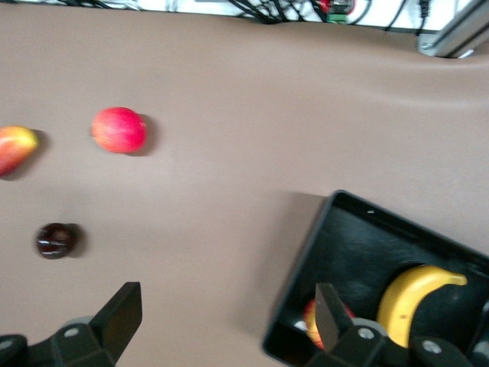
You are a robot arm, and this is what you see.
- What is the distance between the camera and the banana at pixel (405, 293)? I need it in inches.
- 16.9 in.
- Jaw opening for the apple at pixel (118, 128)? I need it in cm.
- 7.9 cm.
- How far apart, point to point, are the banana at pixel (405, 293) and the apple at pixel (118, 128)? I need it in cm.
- 49.4 cm.
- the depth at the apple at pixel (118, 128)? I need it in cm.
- 44.7 cm.
